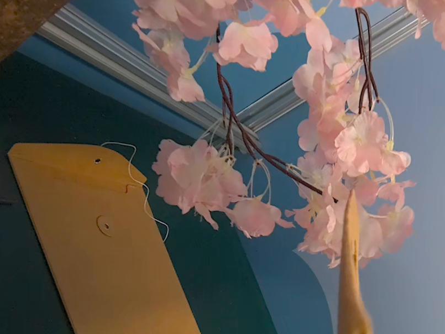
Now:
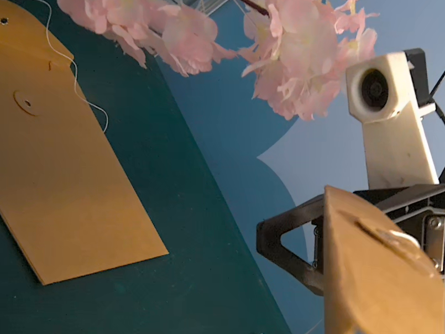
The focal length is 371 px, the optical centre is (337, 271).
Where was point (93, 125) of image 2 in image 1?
[155, 236]
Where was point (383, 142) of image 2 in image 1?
moved
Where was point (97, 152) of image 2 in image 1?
[156, 262]
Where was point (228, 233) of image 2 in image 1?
[261, 324]
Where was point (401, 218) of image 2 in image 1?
moved
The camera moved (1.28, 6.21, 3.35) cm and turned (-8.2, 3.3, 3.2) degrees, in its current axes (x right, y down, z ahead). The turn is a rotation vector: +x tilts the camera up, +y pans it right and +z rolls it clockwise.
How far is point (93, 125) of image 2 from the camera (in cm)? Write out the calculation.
In image 1: (155, 236)
Lens distortion: small, but non-square pixels can throw off triangulation
Estimated depth ≈ 43.0 cm
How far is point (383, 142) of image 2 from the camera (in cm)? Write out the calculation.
In image 1: it moved, so can't triangulate
Estimated depth ≈ 22.8 cm
